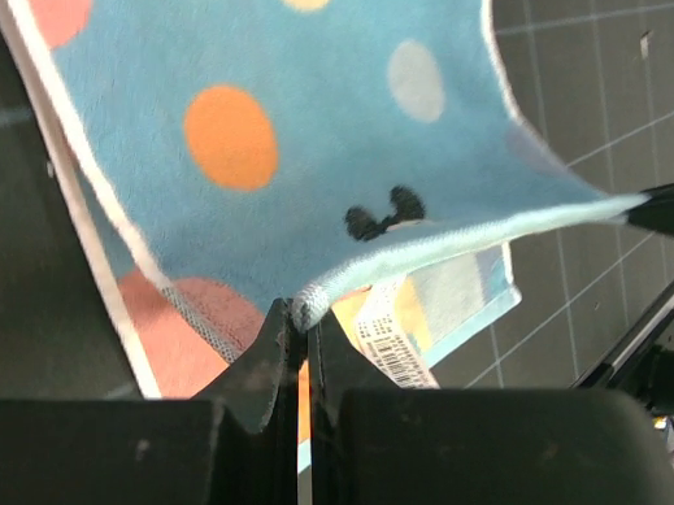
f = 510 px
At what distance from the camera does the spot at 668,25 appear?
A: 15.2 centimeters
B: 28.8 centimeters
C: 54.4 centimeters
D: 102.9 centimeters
C
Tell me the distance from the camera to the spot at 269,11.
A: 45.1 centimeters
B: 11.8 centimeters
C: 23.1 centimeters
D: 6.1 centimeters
C
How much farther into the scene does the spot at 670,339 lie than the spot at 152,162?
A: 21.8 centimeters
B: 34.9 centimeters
B
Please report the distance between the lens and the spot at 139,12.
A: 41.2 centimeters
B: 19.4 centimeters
B
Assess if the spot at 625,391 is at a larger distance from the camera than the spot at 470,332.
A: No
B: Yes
B
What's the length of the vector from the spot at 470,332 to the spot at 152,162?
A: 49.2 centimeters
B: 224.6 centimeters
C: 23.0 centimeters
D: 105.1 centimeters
C
